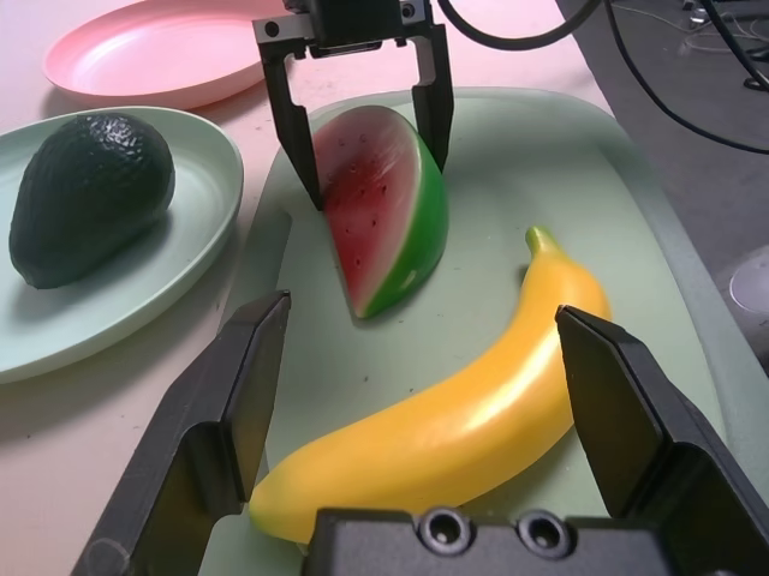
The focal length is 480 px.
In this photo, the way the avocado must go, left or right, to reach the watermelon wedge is right.
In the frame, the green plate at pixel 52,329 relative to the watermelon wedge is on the left.
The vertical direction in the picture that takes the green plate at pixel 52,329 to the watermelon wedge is up.
